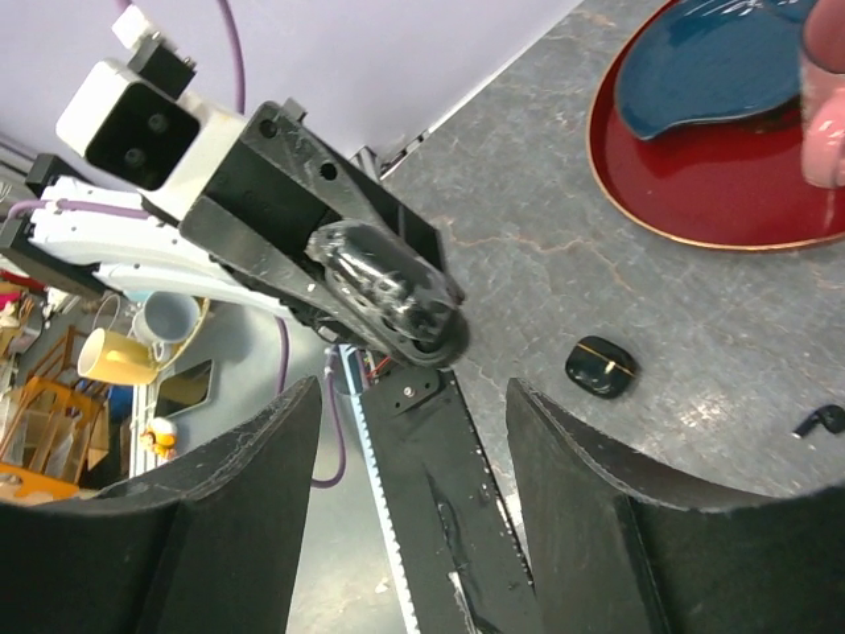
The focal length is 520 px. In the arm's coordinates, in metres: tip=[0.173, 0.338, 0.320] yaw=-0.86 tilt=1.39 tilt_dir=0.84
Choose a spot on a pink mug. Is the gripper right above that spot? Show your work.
Pink mug: at (823, 38)
Where the gripper would land: (658, 506)
Gap right in the picture ≈ 0.168 m
Gap up in the picture ≈ 0.232 m
Picture right, in the arm's axes = (cos(yaw), sin(yaw)) = (cos(-0.86), sin(-0.86)) = (0.652, -0.758)
Picture up, in the arm's axes = (-sin(yaw), cos(yaw)) = (0.758, 0.652)
Move = gap right · picture right + gap up · picture up = 0.168 · (0.652, -0.758) + 0.232 · (0.758, 0.652) = (0.285, 0.024) m
Goal = tip + move = (0.173, 0.338) + (0.285, 0.024) = (0.458, 0.362) m
Length of the move = √(0.285² + 0.024²) = 0.286 m
Lined up (within 0.02 m)? 0.286 ≥ 0.02, so no
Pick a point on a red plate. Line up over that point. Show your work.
Red plate: at (720, 185)
Where the gripper would land: (658, 506)
Gap right in the picture ≈ 0.102 m
Gap up in the picture ≈ 0.242 m
Picture right, in the arm's axes = (cos(yaw), sin(yaw)) = (cos(-0.86), sin(-0.86)) = (0.652, -0.758)
Picture up, in the arm's axes = (-sin(yaw), cos(yaw)) = (0.758, 0.652)
Move = gap right · picture right + gap up · picture up = 0.102 · (0.652, -0.758) + 0.242 · (0.758, 0.652) = (0.250, 0.080) m
Goal = tip + move = (0.173, 0.338) + (0.250, 0.080) = (0.423, 0.418) m
Length of the move = √(0.250² + 0.080²) = 0.262 m
Lined up before moving (within 0.02 m)? 0.262 ≥ 0.02, so no
